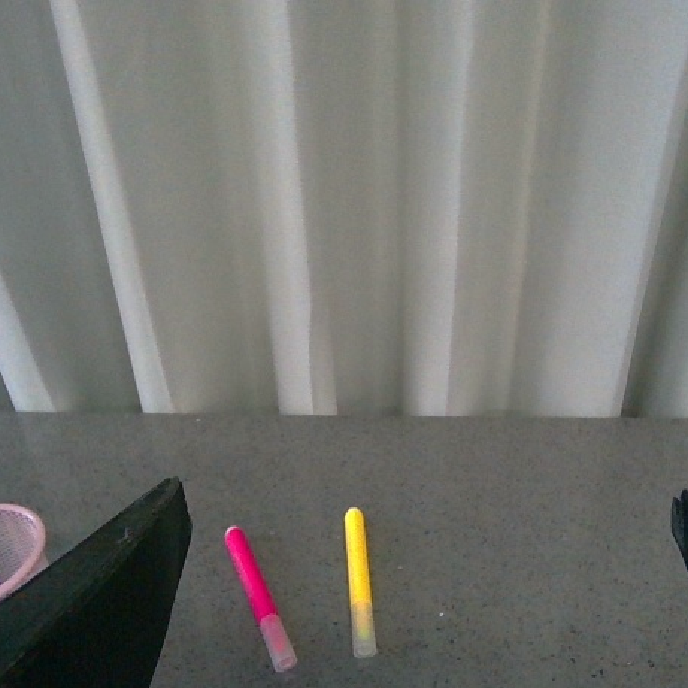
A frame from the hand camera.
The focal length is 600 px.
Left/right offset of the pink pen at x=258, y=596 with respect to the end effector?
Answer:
Estimate: 90 mm left.
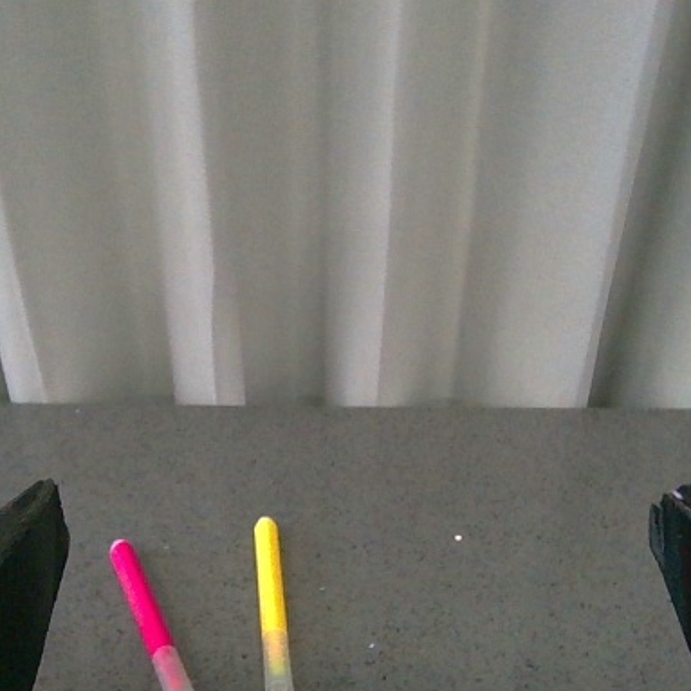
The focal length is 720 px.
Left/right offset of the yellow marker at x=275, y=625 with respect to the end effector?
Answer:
Estimate: 17 mm left.
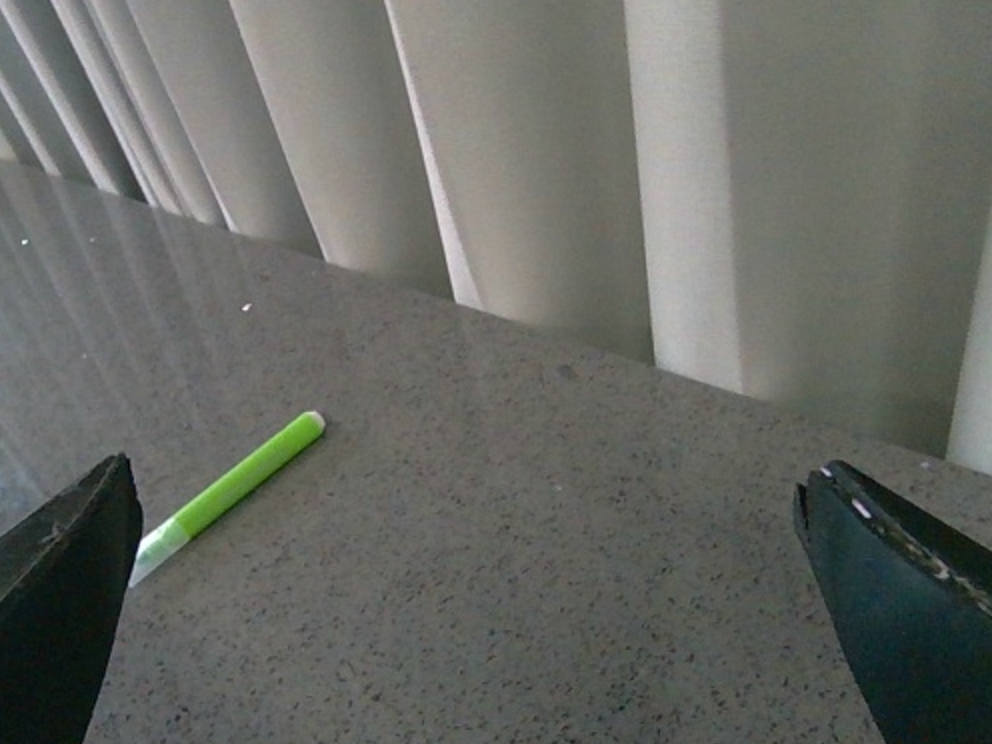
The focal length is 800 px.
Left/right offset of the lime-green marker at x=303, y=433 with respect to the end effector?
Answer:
Estimate: 57 mm left.
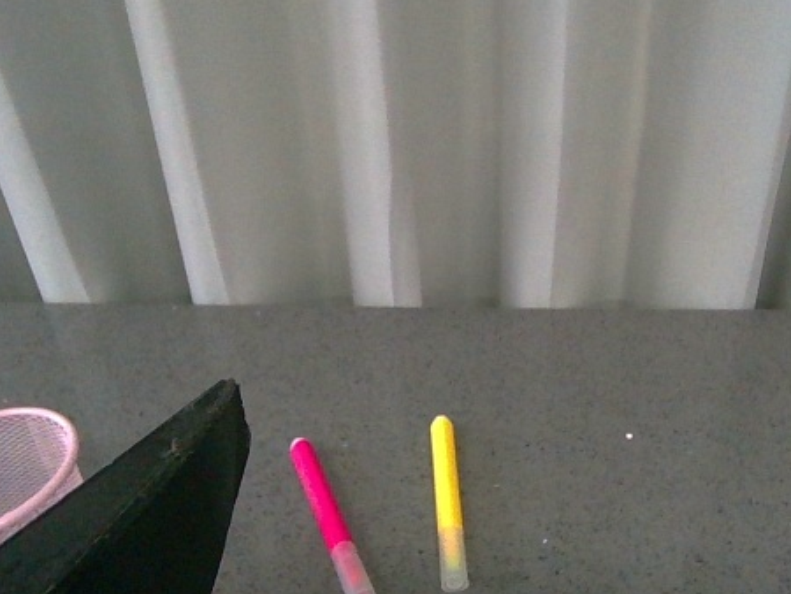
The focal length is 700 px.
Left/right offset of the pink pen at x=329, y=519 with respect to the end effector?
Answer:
Estimate: 90 mm left.
